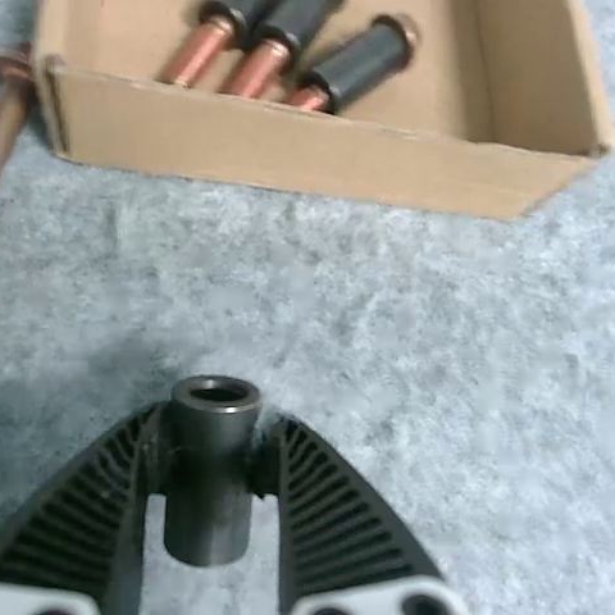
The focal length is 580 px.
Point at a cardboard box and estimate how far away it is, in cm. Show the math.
Position in the image: (309, 142)
Edges: (42, 109), (607, 109)
Size in the image = 607 - 42 = 565 px
Real size ≈ 16.0 cm
Distance from the camera = focal length · real size / size in the image = 580 · 16.0 / 565 = 16.4 cm
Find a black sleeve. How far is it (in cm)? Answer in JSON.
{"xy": [209, 468], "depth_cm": 11.2}
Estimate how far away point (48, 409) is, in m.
0.144
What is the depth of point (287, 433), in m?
0.118
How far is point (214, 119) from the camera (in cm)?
15.0
